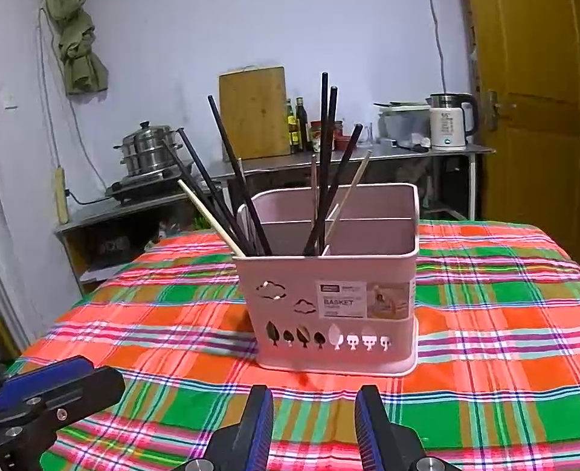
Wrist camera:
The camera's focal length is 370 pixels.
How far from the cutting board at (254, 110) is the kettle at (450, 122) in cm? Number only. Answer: 89
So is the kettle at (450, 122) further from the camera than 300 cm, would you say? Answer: Nope.
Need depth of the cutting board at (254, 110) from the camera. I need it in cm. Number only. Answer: 172
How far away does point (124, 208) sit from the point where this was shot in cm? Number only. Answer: 138
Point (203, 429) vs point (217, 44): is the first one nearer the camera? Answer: Yep.
